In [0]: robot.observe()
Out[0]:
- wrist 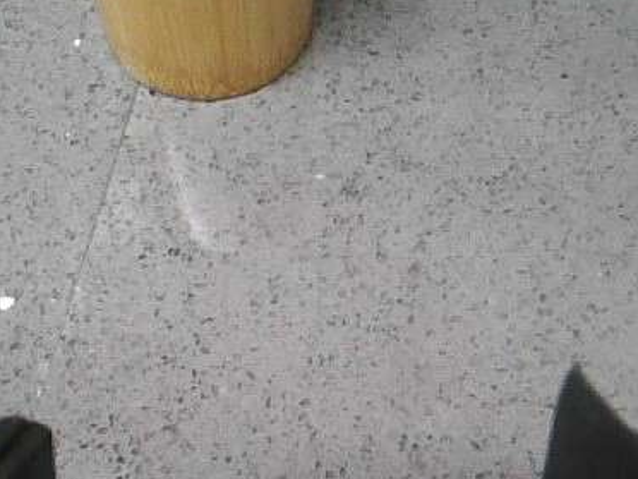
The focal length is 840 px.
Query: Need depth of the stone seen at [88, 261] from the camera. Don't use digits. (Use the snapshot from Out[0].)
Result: Twenty-eight centimetres
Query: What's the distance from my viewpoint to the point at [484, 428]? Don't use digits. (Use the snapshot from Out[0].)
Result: Twenty-six centimetres
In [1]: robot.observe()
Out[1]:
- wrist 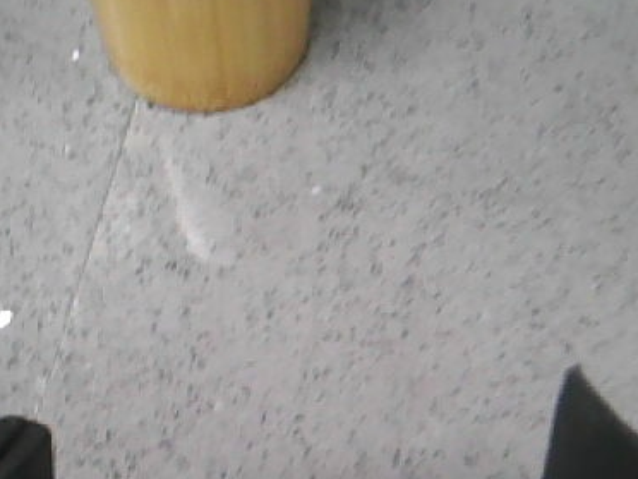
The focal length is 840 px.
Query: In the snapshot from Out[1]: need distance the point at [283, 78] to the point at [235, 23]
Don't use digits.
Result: Five centimetres
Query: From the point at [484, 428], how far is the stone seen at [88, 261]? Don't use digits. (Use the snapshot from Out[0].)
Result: Fourteen centimetres
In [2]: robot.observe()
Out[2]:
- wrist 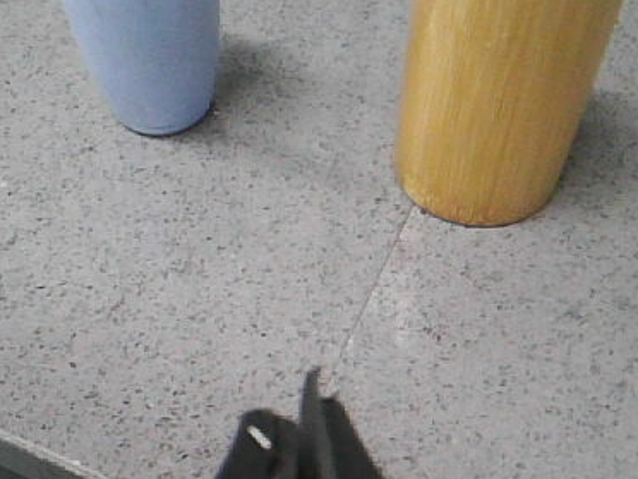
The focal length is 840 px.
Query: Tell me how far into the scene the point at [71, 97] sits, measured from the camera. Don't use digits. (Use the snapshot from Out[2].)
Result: Forty-six centimetres
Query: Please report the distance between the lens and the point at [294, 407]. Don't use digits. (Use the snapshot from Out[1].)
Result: Twenty-six centimetres
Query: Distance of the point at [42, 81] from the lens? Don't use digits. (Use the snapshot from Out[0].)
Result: Thirty-one centimetres
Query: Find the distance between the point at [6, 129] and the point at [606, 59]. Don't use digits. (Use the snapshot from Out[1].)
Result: Twenty-three centimetres
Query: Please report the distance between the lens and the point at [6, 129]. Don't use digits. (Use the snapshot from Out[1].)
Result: Thirty-one centimetres
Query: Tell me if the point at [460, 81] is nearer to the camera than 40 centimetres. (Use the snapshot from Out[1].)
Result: Yes
